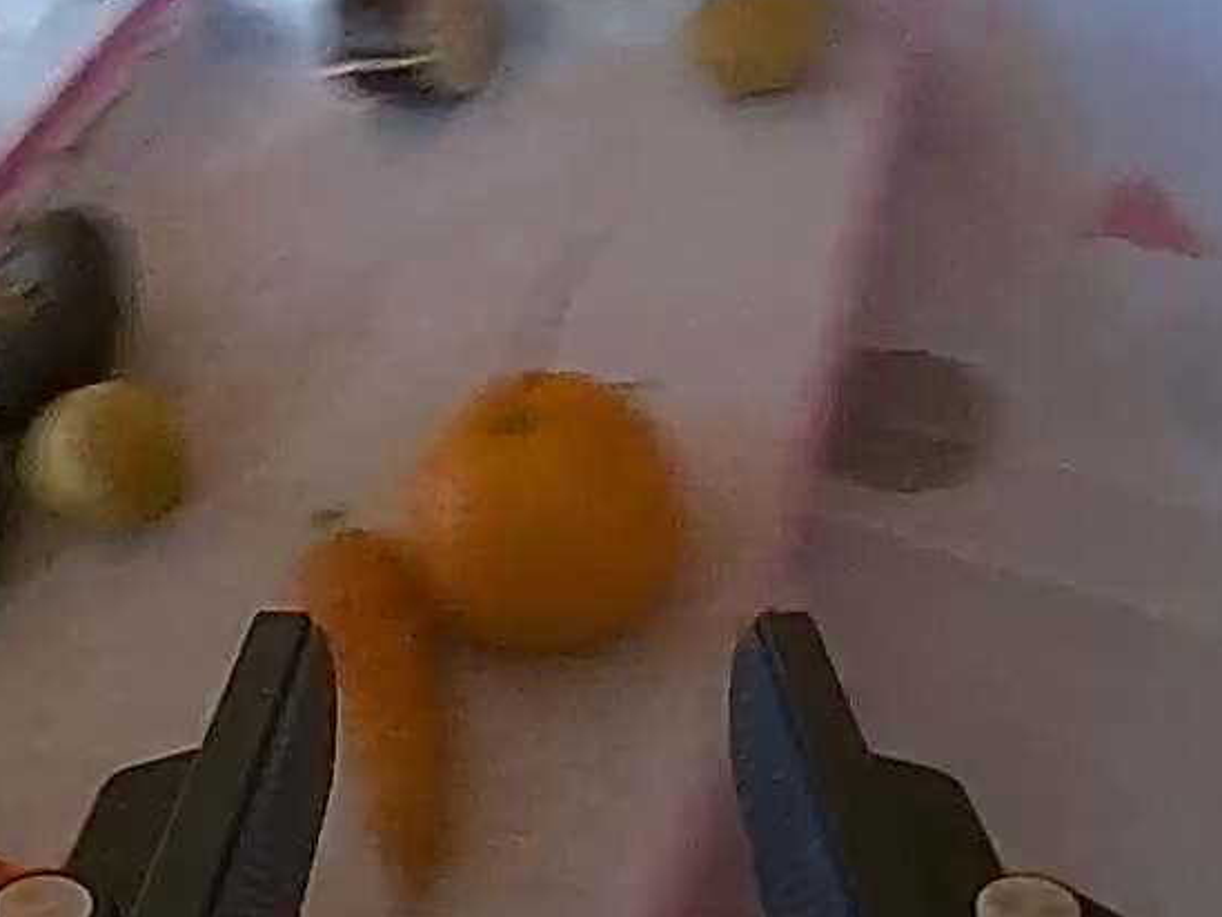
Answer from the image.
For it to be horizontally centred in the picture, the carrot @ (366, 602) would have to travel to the right.
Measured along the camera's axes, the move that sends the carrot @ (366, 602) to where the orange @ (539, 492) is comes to 2.5 cm right, 1.8 cm up and 1.0 cm back.
